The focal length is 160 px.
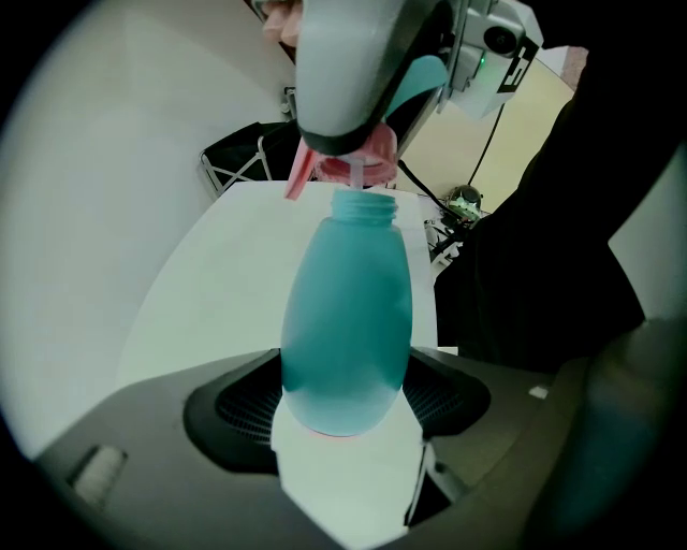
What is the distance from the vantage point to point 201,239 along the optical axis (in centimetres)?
32.4

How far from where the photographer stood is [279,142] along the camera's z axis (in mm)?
811

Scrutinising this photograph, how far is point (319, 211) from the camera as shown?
0.358m

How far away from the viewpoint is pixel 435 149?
48.83 inches

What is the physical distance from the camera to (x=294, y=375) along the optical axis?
0.063 metres

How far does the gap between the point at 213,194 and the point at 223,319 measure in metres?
1.205

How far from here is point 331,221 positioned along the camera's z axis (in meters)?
0.061

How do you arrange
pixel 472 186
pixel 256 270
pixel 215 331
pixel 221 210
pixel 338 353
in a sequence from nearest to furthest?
pixel 338 353, pixel 215 331, pixel 256 270, pixel 221 210, pixel 472 186

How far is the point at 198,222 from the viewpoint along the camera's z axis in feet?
1.182

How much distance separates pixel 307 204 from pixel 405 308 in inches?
14.79

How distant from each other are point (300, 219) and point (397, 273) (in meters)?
0.328

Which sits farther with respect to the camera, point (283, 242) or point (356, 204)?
point (283, 242)

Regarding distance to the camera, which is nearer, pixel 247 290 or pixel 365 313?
pixel 365 313

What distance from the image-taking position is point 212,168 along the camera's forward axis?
2.532 feet

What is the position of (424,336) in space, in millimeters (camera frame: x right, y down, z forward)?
(124, 96, 217)

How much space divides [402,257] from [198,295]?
354mm

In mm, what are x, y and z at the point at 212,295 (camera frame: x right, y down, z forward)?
(-237, 43, 248)

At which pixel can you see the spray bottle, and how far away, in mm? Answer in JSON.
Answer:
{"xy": [346, 312], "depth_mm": 55}
